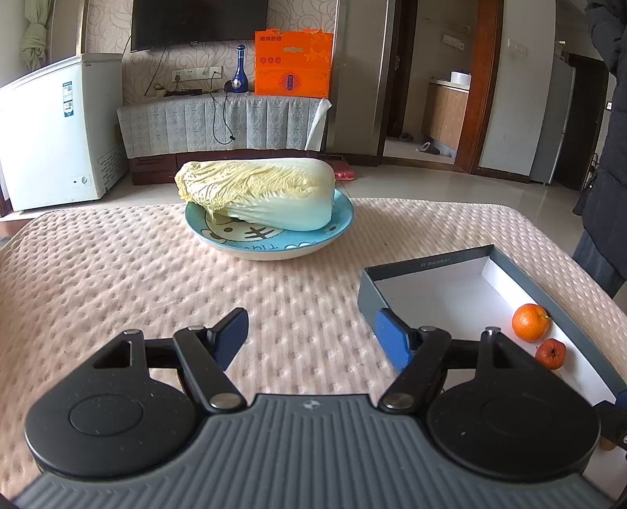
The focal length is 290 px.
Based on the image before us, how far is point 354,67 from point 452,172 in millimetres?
1303

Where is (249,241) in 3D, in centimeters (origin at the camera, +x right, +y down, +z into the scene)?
(-7.2, -0.4, 33.0)

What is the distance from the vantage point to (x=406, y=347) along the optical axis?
99 mm

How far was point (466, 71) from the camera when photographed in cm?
279.6

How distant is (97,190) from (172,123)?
22.91 inches

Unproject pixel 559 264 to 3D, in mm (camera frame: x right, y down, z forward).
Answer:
(396, 30, 342)

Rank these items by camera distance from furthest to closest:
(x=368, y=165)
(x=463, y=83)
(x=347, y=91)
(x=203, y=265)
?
(x=463, y=83), (x=368, y=165), (x=347, y=91), (x=203, y=265)

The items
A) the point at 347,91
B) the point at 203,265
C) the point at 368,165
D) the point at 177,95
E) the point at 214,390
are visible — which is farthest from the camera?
the point at 368,165

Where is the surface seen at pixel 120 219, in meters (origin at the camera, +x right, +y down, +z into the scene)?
(-0.279, -0.039, 0.358)

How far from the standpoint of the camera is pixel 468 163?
2.356 meters

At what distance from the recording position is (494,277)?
28.7 cm

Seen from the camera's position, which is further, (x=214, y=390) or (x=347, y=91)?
(x=347, y=91)

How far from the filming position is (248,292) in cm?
26.8

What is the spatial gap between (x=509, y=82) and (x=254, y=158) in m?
2.315

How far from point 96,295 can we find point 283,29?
1.972 metres

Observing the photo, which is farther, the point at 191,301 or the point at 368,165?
the point at 368,165

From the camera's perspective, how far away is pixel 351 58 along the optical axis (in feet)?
5.517

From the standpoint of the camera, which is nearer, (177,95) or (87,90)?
(87,90)

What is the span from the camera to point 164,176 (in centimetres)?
157.4

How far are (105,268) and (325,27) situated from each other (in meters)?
2.006

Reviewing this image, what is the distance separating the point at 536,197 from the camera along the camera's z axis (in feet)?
7.257

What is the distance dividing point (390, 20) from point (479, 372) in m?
2.234

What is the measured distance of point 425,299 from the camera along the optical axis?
265 mm
